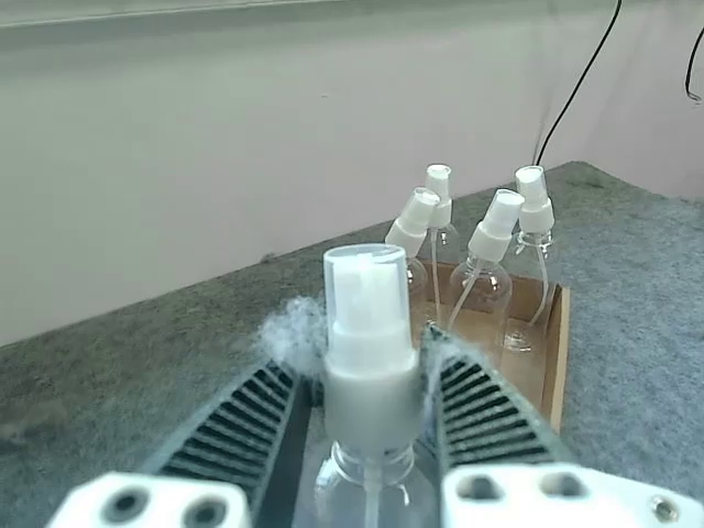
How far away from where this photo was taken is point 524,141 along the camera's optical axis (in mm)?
652

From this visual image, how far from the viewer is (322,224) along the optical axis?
54.5 cm

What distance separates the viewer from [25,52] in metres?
0.346

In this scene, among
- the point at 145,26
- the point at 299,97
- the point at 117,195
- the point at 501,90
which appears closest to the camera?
the point at 145,26

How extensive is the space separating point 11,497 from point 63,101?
10.87 inches

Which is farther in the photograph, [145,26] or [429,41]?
[429,41]

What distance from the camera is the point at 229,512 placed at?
73 mm

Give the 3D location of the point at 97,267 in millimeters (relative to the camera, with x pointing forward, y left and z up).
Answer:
(437, 223, -5)

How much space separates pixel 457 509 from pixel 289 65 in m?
0.436

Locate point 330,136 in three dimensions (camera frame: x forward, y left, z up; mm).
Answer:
(502, 22, 127)

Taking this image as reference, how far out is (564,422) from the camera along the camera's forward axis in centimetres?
34.4

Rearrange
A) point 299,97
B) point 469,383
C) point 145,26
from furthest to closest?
point 299,97, point 145,26, point 469,383

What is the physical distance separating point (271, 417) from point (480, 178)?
58.9cm

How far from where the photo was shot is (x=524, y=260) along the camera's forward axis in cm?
36.7

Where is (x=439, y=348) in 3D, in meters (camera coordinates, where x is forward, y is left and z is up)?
(0.112, -0.020, -0.019)

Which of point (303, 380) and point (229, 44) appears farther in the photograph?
point (229, 44)

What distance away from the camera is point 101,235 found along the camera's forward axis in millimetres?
428

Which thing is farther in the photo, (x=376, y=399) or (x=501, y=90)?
(x=501, y=90)

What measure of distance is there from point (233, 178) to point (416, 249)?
0.226m

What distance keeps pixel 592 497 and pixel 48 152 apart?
425 mm

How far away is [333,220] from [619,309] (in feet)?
0.964

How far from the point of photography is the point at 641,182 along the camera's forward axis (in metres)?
0.797

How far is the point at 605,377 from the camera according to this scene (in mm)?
378
